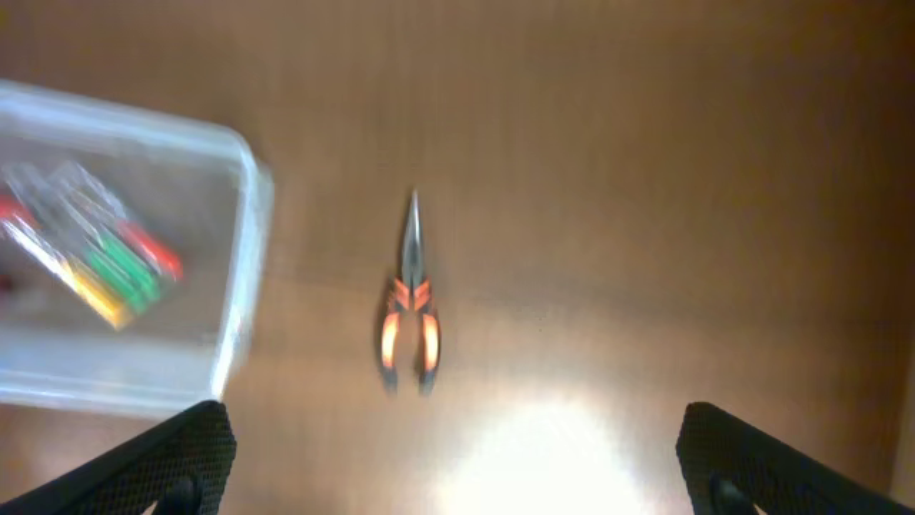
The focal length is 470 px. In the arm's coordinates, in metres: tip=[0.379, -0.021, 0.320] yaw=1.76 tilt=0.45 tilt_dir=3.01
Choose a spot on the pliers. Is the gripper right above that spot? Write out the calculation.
Pliers: at (411, 292)
Spot straight below the gripper: (400, 293)
Error right in the picture ≈ 0.009 m
Error up in the picture ≈ 0.000 m
Picture right, in the arm's axes = (cos(yaw), sin(yaw)) = (cos(1.76), sin(1.76)) = (-0.188, 0.982)
Picture up, in the arm's axes = (-sin(yaw), cos(yaw)) = (-0.982, -0.188)
Move = error right * picture right + error up * picture up = 0.009 * (-0.188, 0.982) + 0.000 * (-0.982, -0.188) = (-0.002, 0.009) m
Goal = tip + move = (0.379, -0.021) + (-0.002, 0.009) = (0.377, -0.012) m
Distance to move = sqrt((-0.002)^2 + 0.009^2) = 0.009 m
Lined up (within 0.02 m)? 0.009 < 0.02, so yes
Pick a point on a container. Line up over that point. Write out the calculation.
Container: at (176, 163)
Spot straight below the gripper: (400, 293)
Error right in the picture ≈ -0.188 m
Error up in the picture ≈ 0.108 m
Picture right, in the arm's axes = (cos(yaw), sin(yaw)) = (cos(1.76), sin(1.76)) = (-0.188, 0.982)
Picture up, in the arm's axes = (-sin(yaw), cos(yaw)) = (-0.982, -0.188)
Move = error right * picture right + error up * picture up = -0.188 * (-0.188, 0.982) + 0.108 * (-0.982, -0.188) = (-0.071, -0.205) m
Goal = tip + move = (0.379, -0.021) + (-0.071, -0.205) = (0.308, -0.226) m
Distance to move = sqrt((-0.071)^2 + (-0.205)^2) = 0.217 m
Lined up before the move (within 0.02 m)? 0.217 >= 0.02, so no
